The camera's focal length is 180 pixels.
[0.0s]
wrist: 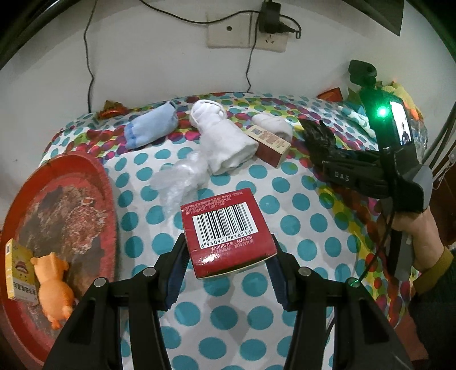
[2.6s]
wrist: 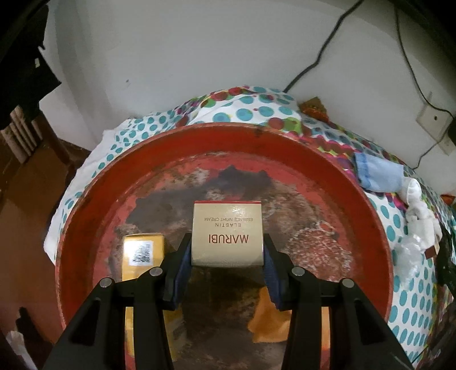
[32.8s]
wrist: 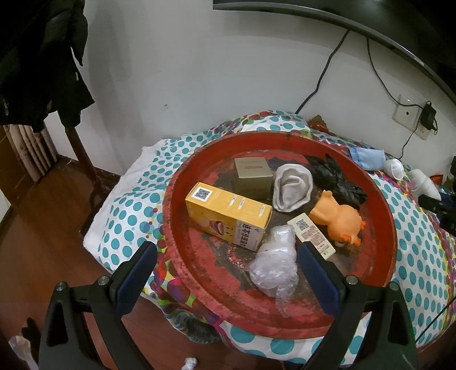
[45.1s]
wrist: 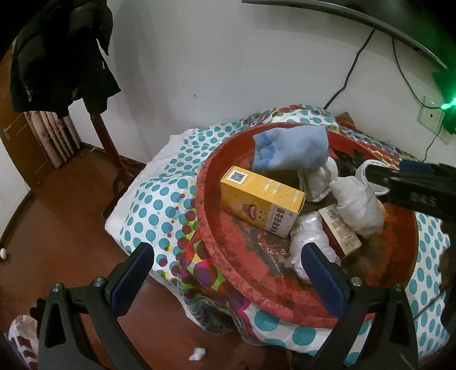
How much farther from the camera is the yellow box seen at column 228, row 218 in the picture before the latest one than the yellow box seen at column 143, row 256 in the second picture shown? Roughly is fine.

64 millimetres

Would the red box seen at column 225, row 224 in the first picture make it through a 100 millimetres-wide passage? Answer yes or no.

yes

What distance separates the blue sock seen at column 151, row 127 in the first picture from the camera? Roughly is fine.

235 millimetres

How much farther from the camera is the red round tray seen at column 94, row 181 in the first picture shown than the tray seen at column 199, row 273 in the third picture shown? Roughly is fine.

32 millimetres

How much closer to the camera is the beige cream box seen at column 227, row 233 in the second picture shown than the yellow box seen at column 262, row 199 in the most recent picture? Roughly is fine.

57 millimetres

